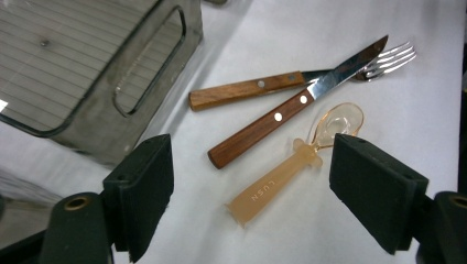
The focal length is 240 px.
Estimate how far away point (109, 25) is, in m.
0.233
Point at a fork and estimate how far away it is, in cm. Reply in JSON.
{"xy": [206, 98], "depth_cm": 19.6}
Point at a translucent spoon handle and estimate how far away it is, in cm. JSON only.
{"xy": [254, 197], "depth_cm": 16.2}
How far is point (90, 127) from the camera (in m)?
0.130
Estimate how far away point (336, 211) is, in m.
0.176
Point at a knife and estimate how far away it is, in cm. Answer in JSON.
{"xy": [236, 145], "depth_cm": 18.1}
